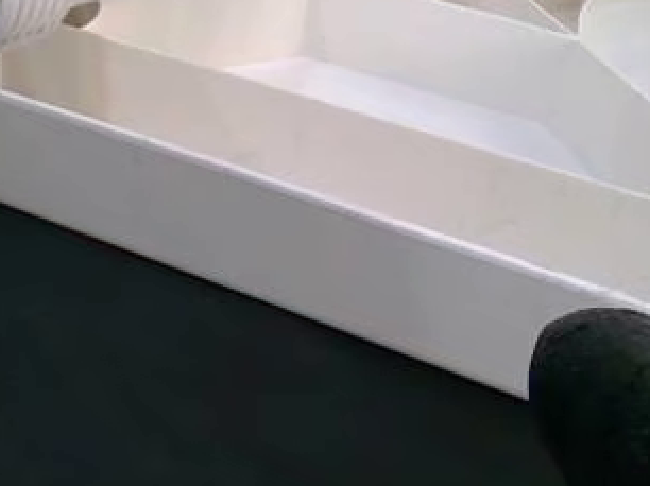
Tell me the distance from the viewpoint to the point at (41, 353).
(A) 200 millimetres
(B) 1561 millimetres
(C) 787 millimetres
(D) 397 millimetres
(A) 200 millimetres
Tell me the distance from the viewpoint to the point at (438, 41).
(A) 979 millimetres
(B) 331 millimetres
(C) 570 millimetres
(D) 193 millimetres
(B) 331 millimetres
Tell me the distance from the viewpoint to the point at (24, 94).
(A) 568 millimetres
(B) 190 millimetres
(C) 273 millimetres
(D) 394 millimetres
(C) 273 millimetres
